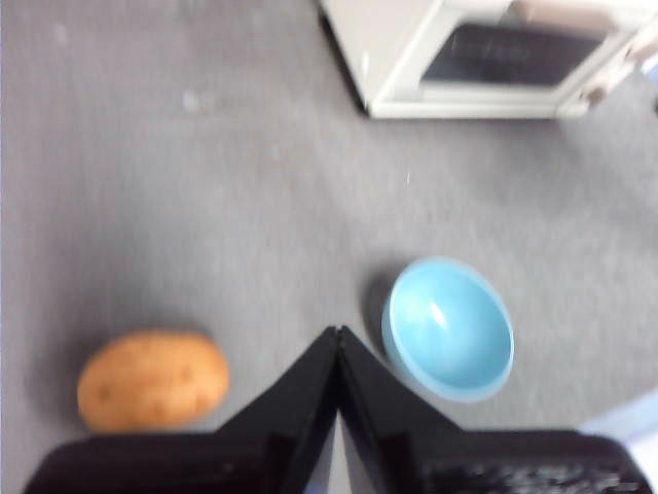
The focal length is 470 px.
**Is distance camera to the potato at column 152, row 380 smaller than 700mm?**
Yes

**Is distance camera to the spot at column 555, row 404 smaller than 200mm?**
No

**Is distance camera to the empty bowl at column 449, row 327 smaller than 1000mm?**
Yes

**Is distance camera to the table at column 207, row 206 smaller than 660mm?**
Yes

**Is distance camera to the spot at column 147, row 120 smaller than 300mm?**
No

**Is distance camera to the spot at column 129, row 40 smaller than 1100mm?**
Yes

